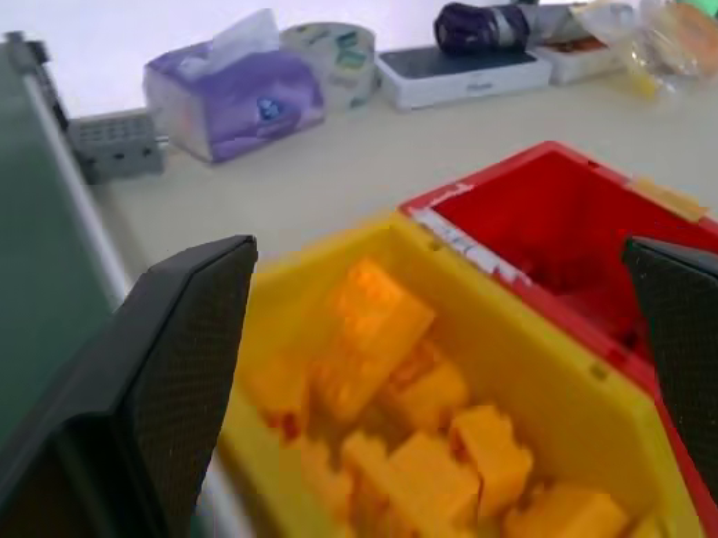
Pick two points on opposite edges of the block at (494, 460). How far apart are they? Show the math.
True size ≈ 3.7 cm
Edges: (474, 409), (511, 502)
Size in the image = sqrt((511 - 474)^2 + (502 - 409)^2) = 100 px
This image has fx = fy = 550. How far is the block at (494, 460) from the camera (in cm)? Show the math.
Depth = focal length * true size / size in the image = 550 * 3.7 / 100 = 20.4 cm
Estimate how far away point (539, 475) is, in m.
0.22
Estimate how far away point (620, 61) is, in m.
0.62
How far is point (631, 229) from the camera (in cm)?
29.3
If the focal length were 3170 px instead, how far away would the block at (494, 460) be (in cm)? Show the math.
Depth = focal length * true size / size in the image = 3170 * 3.7 / 100 = 117.3 cm
